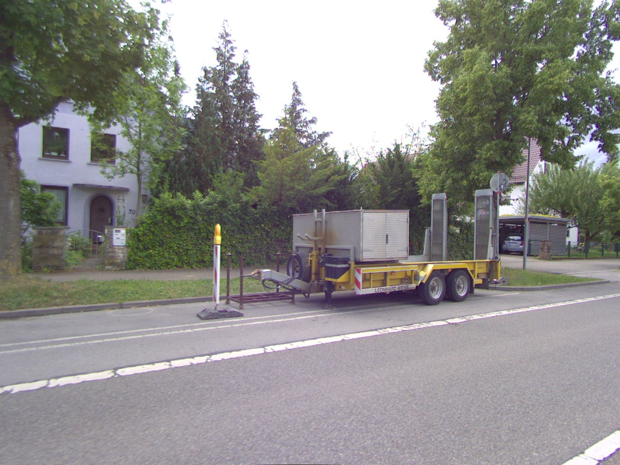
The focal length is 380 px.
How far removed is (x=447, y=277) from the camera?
30.4 ft

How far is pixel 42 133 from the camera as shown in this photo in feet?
55.6

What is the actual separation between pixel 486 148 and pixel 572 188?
22.0 meters

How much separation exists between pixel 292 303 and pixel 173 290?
2809 millimetres

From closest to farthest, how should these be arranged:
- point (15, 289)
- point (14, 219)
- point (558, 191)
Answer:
point (15, 289)
point (14, 219)
point (558, 191)

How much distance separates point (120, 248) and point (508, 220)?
29.4 meters

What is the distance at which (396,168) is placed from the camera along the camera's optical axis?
58.8ft

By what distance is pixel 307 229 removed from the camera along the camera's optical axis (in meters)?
8.91

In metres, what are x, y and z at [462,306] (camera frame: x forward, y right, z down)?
(8.44, 3.34, 1.56)

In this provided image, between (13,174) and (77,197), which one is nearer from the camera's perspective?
(13,174)

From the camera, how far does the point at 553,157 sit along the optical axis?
15260 mm

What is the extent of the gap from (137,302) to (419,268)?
612 cm

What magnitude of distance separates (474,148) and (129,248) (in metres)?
13.0

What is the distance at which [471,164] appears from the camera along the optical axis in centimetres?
1393

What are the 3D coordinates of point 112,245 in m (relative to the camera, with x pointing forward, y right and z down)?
(11.48, -6.02, 0.38)

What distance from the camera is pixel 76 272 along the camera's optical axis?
10254mm

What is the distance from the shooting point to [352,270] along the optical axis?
24.2 ft

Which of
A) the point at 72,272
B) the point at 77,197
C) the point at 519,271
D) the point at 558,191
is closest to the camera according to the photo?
the point at 72,272

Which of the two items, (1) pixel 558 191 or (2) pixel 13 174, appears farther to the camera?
(1) pixel 558 191

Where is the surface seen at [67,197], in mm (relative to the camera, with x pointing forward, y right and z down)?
(17159, -11057, -1523)

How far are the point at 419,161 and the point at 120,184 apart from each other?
13.9 metres

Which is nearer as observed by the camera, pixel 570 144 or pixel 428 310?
pixel 428 310

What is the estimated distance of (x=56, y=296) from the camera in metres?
7.35
